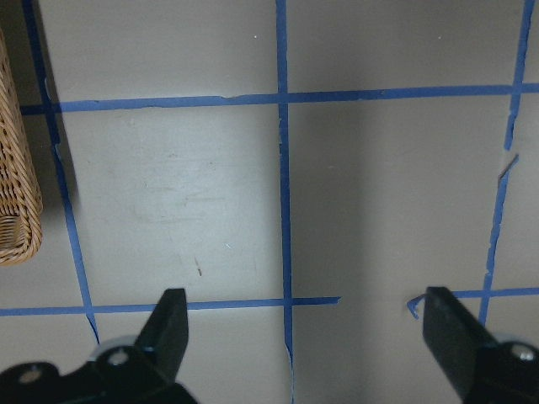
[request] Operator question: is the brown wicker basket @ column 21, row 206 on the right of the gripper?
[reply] no
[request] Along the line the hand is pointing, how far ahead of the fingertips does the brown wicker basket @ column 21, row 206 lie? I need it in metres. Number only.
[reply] 0.205
